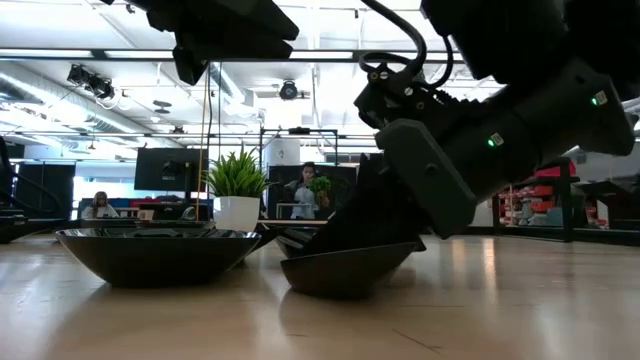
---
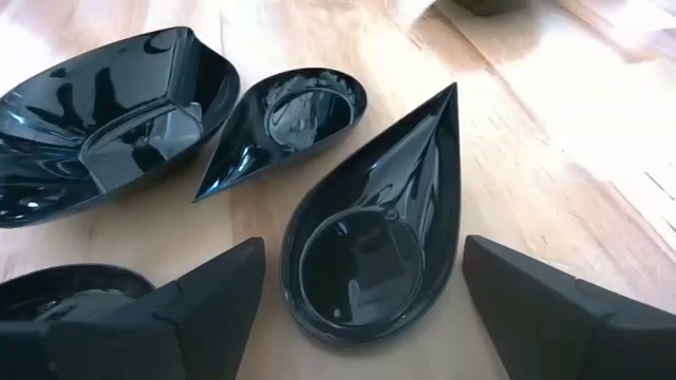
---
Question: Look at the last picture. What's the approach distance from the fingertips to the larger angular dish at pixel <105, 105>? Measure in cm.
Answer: 4.1cm

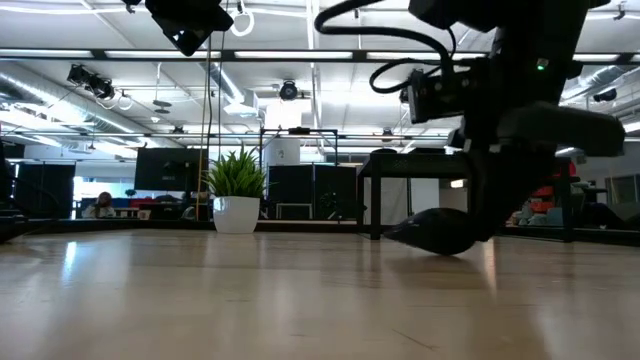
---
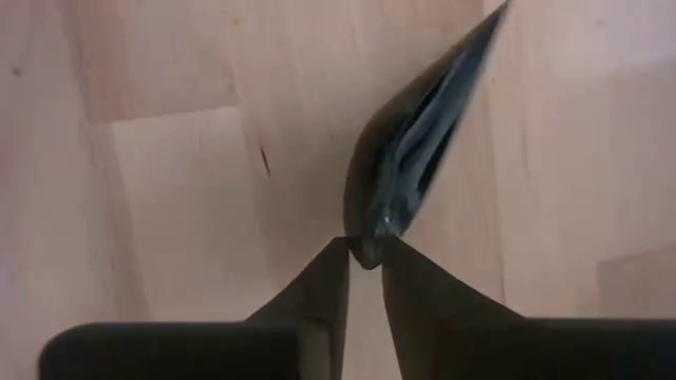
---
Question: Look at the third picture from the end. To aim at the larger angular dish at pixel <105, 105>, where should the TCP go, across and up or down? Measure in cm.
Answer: left: 10.1cm, up: 4.1cm

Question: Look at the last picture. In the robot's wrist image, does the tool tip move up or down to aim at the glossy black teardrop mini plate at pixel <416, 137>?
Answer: up

